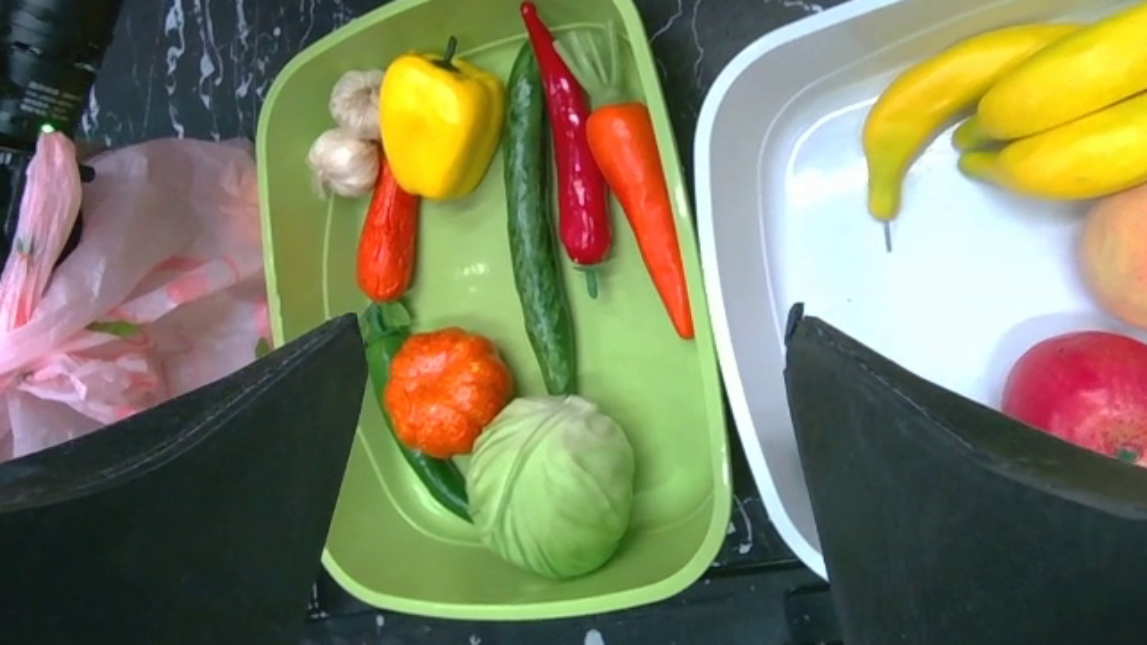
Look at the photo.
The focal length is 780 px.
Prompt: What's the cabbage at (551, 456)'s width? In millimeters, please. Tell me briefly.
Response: A grasp on the cabbage at (551, 456) requires a jaw opening of about 90mm.

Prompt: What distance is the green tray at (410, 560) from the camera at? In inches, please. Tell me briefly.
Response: The camera sees the green tray at (410, 560) at a depth of 19.4in.

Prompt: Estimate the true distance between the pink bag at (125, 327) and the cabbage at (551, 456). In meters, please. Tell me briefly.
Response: The straight-line distance between the pink bag at (125, 327) and the cabbage at (551, 456) is 0.247m.

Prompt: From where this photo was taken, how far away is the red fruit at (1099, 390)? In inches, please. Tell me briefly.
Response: From where the picture was taken, the red fruit at (1099, 390) is about 12.8in away.

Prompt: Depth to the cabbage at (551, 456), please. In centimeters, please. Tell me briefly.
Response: The cabbage at (551, 456) lies at roughly 41.3cm from the camera.

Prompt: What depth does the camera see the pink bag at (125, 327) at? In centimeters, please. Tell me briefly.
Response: In this image, the depth of the pink bag at (125, 327) is roughly 42.9cm.

